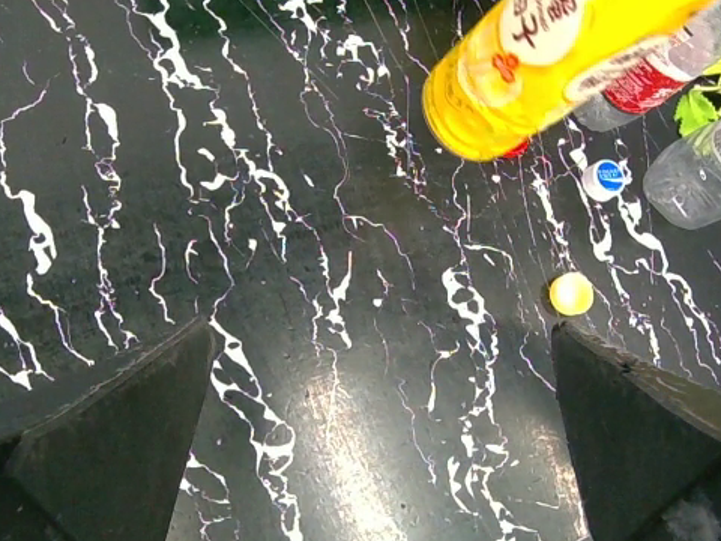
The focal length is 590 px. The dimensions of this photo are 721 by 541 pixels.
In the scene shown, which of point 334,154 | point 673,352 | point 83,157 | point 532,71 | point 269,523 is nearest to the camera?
point 532,71

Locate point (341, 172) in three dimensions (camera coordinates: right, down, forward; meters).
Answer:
(-0.013, -0.069, 0.411)

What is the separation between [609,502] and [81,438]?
0.094 meters

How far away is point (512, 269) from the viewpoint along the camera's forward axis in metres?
0.426

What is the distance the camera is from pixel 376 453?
14.65 inches

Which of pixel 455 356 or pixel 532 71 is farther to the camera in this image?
pixel 455 356

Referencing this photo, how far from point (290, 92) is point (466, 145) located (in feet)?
0.469

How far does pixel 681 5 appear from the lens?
21.5cm

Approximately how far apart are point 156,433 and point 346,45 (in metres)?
0.377

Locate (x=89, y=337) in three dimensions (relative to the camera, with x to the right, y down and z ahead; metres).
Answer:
(-0.158, 0.039, 0.348)

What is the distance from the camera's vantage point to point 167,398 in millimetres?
123

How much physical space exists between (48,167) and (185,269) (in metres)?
0.104

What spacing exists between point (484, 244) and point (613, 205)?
0.406 ft

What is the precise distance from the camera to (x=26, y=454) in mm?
76

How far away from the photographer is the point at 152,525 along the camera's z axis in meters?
0.117

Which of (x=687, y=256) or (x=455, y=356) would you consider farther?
(x=687, y=256)

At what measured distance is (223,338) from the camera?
365 millimetres

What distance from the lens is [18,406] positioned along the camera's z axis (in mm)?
93

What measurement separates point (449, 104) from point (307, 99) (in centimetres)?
12.9

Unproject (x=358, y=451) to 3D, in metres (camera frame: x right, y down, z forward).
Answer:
(-0.001, 0.113, 0.370)

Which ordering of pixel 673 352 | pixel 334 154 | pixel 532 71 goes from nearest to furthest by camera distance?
pixel 532 71
pixel 334 154
pixel 673 352

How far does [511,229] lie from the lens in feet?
1.422
